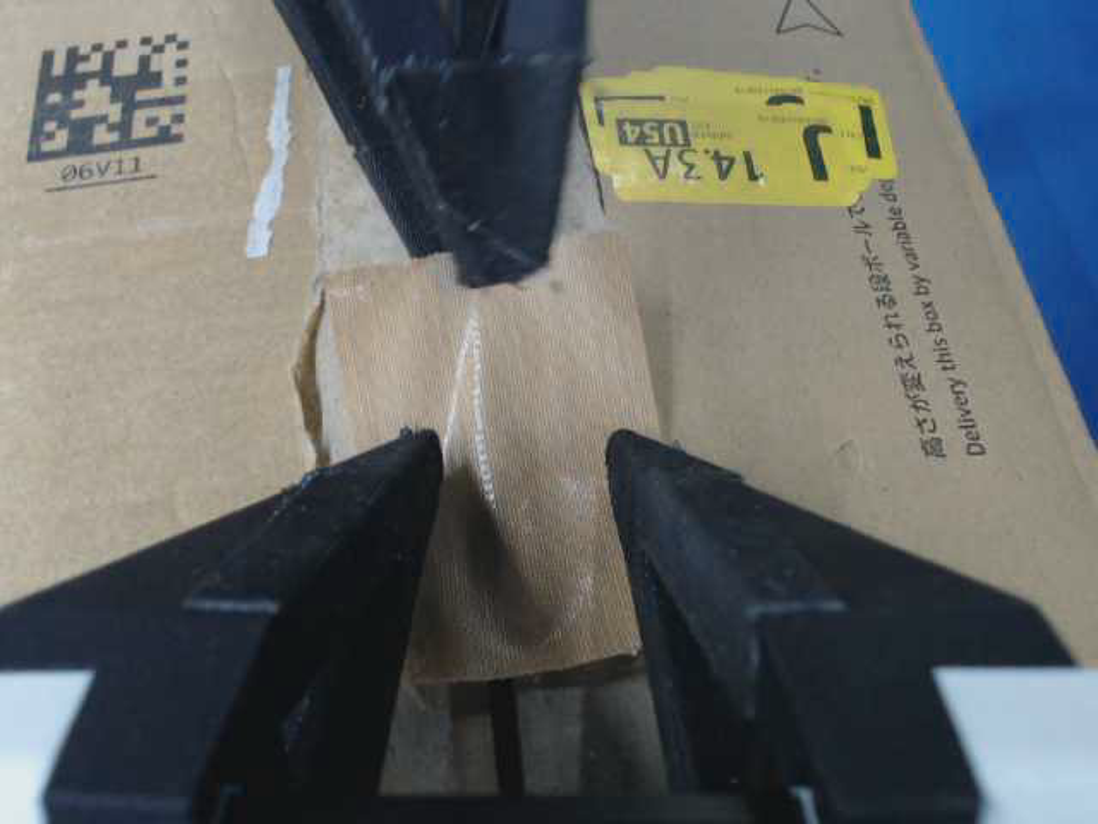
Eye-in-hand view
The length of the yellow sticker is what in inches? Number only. 2.3
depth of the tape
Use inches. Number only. 6.3
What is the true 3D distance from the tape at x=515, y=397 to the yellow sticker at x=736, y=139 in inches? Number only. 3.1
